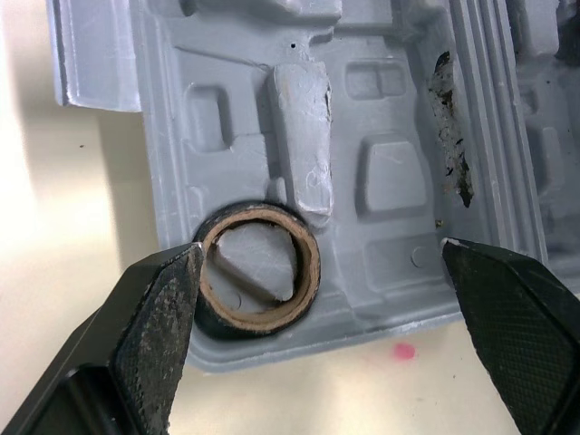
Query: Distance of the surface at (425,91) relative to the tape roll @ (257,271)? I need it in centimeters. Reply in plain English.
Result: Roughly 9.8 cm in a straight line.
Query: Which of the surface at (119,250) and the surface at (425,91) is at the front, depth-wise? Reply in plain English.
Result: Looks like the surface at (119,250).
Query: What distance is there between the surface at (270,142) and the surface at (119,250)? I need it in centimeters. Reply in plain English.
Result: 6.3 cm
